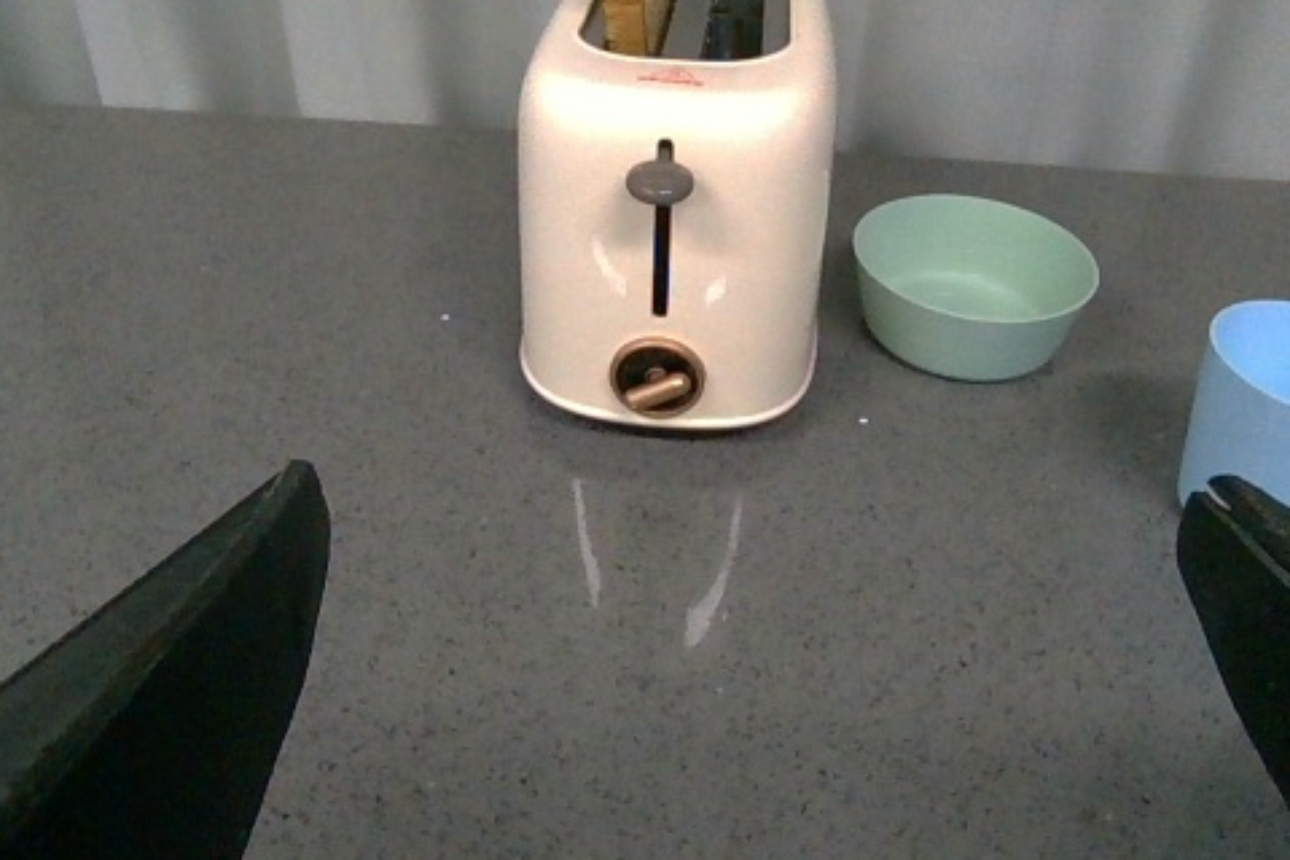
how far the mint green bowl near 974,283 from the cream toaster near 670,202
No need to be exact.
around 27 centimeters
What width must the gripper clear to close on the mint green bowl near 974,283? No need to be exact.
around 11 centimeters
Of the cream toaster near 670,202 and the mint green bowl near 974,283, which lies nearer to the camera?
the cream toaster
